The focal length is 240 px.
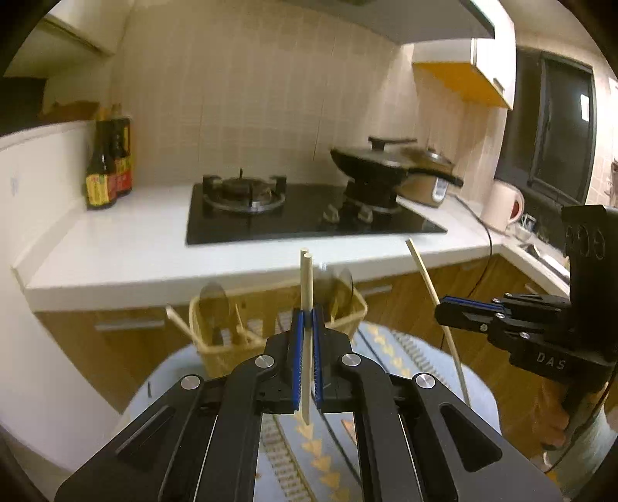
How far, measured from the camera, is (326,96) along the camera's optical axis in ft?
2.56

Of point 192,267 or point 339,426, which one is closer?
point 339,426

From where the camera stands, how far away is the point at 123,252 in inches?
12.60

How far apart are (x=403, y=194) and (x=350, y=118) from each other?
413 mm

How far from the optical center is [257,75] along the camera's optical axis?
64.5cm

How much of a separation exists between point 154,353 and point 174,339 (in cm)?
6.3

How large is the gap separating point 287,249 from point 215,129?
1.927 ft

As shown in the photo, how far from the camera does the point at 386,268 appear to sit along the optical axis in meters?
0.47

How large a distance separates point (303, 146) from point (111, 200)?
70.7cm

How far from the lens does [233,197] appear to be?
56.0 cm

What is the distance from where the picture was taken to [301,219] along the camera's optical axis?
0.53 metres

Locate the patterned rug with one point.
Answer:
(294, 463)

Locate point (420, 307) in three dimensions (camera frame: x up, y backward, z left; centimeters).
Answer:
(-16.7, -69.7, -35.9)

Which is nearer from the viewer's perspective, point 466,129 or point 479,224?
point 479,224

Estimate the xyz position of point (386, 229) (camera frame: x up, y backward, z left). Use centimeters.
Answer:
(6.6, -57.0, -19.4)

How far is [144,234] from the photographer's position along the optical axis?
384 millimetres

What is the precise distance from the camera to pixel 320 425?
0.846 ft

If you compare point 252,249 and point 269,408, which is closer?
point 269,408
